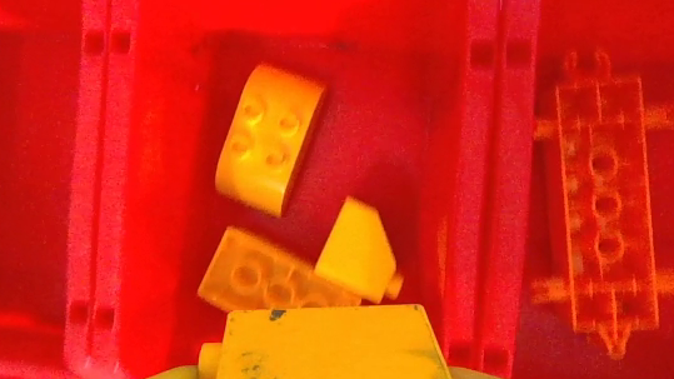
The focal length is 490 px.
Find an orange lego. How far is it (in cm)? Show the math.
Pixel: (612, 284)
Edge pixels: (612, 76), (612, 357)
Span in the image = 357 - 76 = 281 px
Physical span ≈ 10.9 cm
Depth = focal length * physical span / span in the image = 490 * 10.9 / 281 = 19.0 cm
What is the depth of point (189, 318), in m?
0.21
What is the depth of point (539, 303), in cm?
21.4
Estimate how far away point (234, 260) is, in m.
0.21
